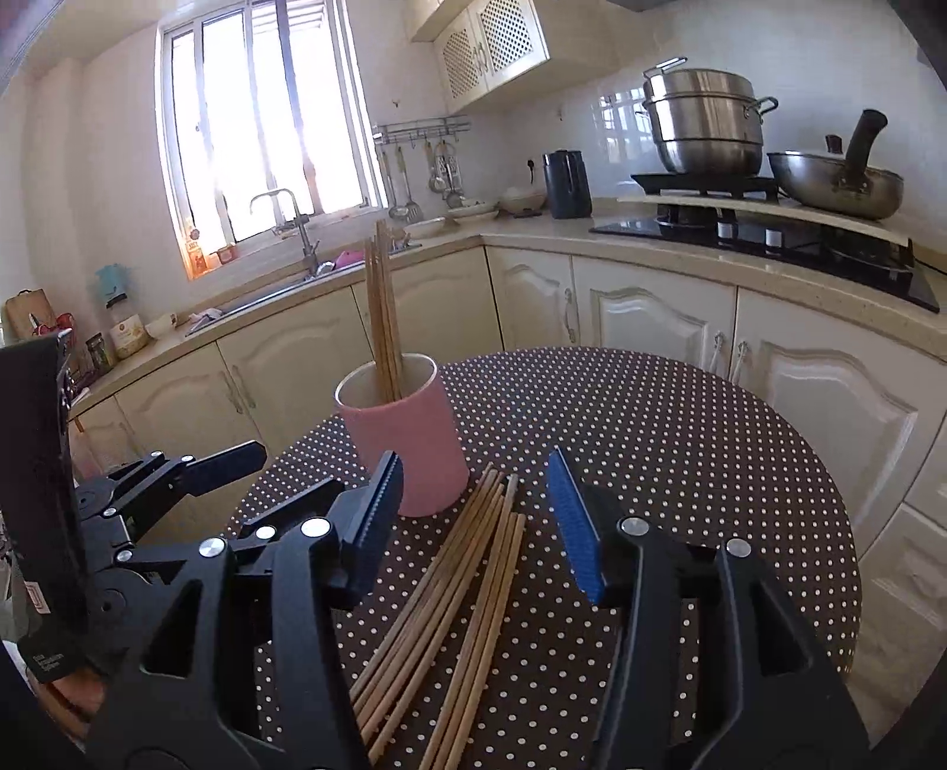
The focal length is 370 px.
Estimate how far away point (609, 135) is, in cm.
107.7
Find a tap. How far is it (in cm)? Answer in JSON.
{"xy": [274, 193], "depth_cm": 106.8}
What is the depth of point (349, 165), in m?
1.349
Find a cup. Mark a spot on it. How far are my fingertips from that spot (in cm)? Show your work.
Where the fingertips would meet: at (478, 465), depth ≈ 12.9 cm
Cup: at (415, 426), depth ≈ 23.2 cm
Forward = object depth - fingertip depth = 23.2 - 12.9 = 10.3 cm
Right of the fingertips ≈ -4.0 cm
Down from the fingertips ≈ 0.3 cm
Distance = sqrt(forward^2 + right^2 + down^2) = sqrt(10.3^2 + (-4.0)^2 + 0.3^2) = 11.1 cm
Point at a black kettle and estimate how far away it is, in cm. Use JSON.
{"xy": [567, 183], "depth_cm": 98.6}
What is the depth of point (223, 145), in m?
1.049
